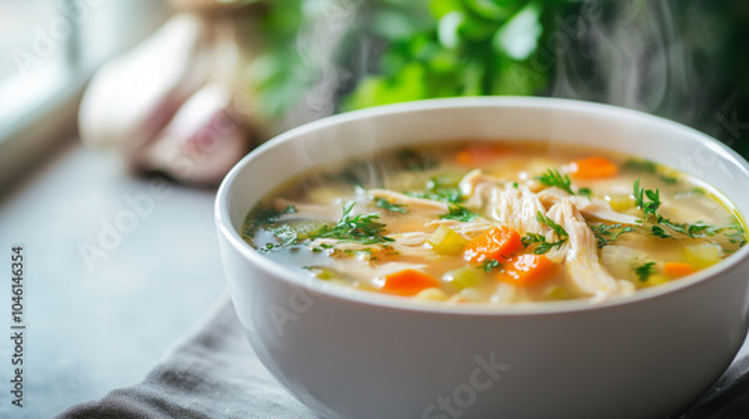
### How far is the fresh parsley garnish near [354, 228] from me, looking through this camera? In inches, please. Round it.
The fresh parsley garnish near [354, 228] sits about 16in away.

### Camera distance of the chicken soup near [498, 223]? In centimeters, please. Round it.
The depth is 40cm.

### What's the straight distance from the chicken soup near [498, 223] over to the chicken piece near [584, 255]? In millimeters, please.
Just about 37mm.

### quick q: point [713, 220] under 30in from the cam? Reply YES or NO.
YES

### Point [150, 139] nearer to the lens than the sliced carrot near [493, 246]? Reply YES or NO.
NO

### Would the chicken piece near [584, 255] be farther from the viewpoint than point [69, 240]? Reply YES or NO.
NO

